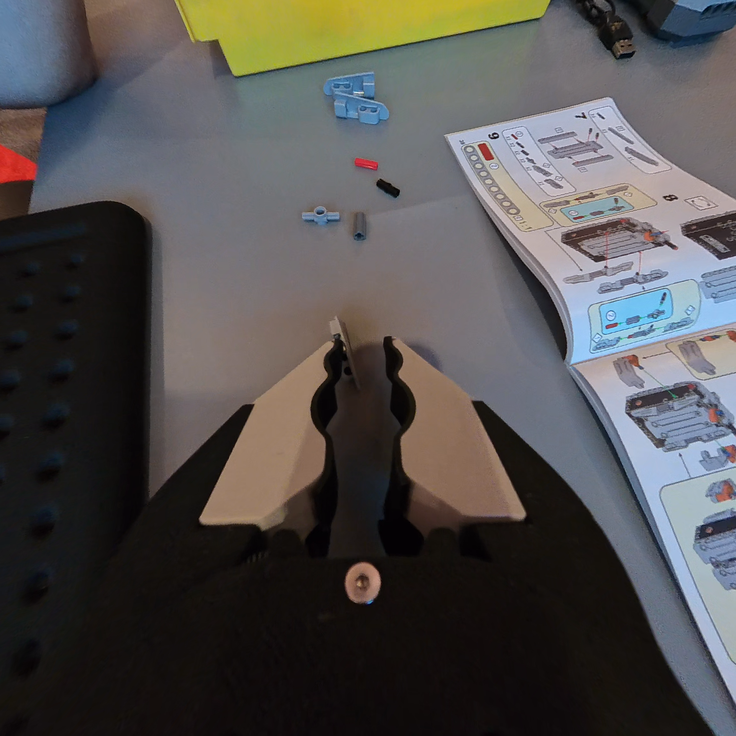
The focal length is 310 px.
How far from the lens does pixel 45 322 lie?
0.15 meters

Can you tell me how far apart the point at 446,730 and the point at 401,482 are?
0.04 metres

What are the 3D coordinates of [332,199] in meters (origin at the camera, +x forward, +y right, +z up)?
(0.202, -0.023, 0.110)

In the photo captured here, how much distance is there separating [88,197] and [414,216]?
219 mm

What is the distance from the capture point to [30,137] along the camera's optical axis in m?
1.28

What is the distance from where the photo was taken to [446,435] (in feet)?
0.27

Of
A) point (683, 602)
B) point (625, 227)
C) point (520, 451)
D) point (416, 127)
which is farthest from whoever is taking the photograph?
point (416, 127)

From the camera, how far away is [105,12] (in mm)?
285

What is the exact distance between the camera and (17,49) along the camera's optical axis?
20.0 cm

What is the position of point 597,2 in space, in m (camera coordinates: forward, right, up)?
(0.264, 0.196, 0.313)

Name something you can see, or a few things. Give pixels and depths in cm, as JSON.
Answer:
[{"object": "grey table", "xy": [239, 167], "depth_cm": 21.4}, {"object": "yellow bin", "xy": [358, 32], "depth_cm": 23.8}, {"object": "red pin", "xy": [366, 163], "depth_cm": 20.7}, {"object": "light blue cross connector", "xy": [320, 215], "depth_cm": 18.8}, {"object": "black armrest", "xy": [68, 358], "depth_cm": 14.6}, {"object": "black pin", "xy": [387, 188], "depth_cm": 19.8}]

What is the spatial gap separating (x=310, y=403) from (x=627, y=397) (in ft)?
0.48

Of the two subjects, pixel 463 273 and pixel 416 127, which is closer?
pixel 463 273

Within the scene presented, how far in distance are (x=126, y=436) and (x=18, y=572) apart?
0.06m

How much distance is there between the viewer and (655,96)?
0.23 metres

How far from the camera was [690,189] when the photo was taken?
0.18 meters

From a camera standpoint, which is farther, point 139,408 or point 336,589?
point 139,408

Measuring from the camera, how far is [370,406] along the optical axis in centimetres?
15.5
